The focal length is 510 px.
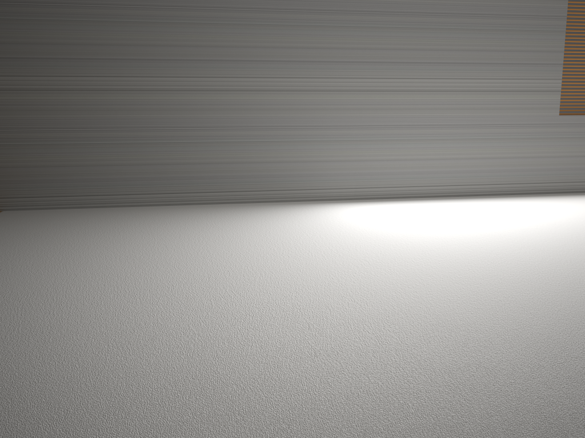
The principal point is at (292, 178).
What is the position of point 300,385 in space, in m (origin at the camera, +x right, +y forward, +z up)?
(0.02, 1.42, -0.58)

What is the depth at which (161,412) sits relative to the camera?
1.30 m

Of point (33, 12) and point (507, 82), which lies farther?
point (507, 82)

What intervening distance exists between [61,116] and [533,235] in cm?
325

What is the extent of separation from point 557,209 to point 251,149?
7.59ft

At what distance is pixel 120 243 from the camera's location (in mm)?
2835

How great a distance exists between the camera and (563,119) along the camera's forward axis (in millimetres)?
4226

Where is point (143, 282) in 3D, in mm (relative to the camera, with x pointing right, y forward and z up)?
(-657, 2228, -457)

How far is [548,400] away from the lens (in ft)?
4.41

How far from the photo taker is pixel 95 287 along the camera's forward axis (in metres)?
2.17

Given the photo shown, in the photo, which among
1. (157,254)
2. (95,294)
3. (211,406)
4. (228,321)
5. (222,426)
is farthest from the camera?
(157,254)

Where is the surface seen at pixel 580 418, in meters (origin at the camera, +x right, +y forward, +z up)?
(0.72, 1.27, -0.60)

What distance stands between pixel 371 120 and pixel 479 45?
1.05m

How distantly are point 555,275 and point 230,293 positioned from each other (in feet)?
4.82

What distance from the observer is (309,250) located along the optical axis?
270cm

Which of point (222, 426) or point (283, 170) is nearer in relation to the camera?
point (222, 426)

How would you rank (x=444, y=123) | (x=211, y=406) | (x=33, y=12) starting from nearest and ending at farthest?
(x=211, y=406) → (x=33, y=12) → (x=444, y=123)

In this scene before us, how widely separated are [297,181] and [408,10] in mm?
1574

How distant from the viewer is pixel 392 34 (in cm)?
390

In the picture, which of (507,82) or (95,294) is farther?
(507,82)

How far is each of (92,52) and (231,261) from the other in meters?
2.04

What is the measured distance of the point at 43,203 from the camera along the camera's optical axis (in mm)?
3702

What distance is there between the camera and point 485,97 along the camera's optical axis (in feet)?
13.4
